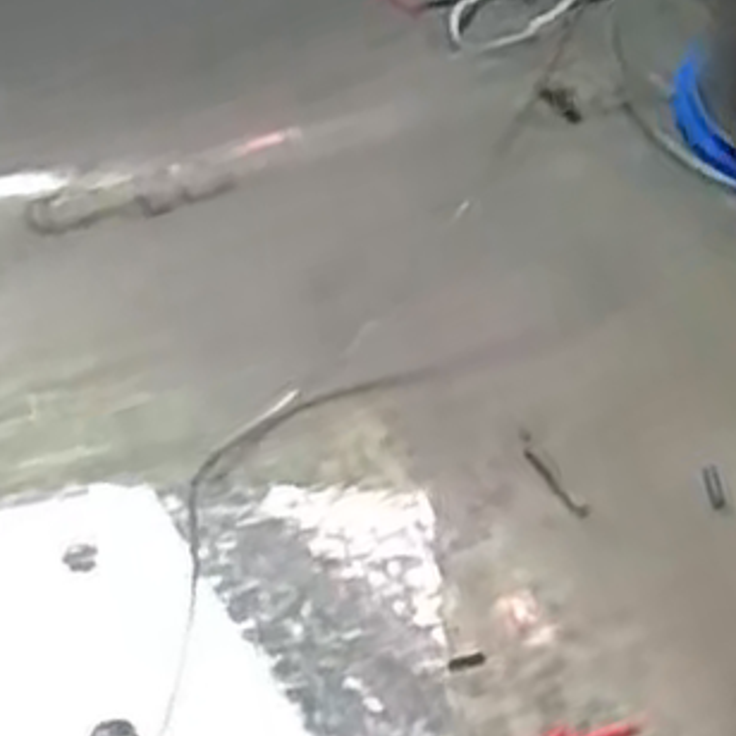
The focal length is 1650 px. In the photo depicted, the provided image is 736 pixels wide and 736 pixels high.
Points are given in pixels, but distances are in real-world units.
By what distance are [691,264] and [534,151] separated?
0.046 metres

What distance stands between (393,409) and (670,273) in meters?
0.072

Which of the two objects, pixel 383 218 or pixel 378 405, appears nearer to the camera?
pixel 378 405

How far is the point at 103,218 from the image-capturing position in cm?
35.2

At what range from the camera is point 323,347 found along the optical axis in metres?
0.335

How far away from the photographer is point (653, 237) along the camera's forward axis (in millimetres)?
360

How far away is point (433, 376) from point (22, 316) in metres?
0.084

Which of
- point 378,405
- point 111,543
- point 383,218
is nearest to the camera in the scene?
point 111,543

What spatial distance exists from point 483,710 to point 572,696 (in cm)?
1.5

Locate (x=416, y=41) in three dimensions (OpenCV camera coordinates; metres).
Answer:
(0.012, -0.080, 0.399)

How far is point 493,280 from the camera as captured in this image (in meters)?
0.344

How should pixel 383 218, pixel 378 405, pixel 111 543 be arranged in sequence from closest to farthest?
pixel 111 543 → pixel 378 405 → pixel 383 218

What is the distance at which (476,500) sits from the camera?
1.024 ft

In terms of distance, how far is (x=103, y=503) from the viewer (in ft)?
0.939

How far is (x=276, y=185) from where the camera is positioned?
363mm

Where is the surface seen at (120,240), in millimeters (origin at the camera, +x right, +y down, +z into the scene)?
(-53, -27, 350)

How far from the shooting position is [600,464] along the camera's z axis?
1.048ft

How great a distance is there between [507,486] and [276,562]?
0.055m

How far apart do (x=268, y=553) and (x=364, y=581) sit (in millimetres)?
18

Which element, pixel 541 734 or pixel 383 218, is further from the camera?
pixel 383 218

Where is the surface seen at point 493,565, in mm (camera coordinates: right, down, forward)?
(22, 35, 303)

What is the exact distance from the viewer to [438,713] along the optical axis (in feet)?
0.892
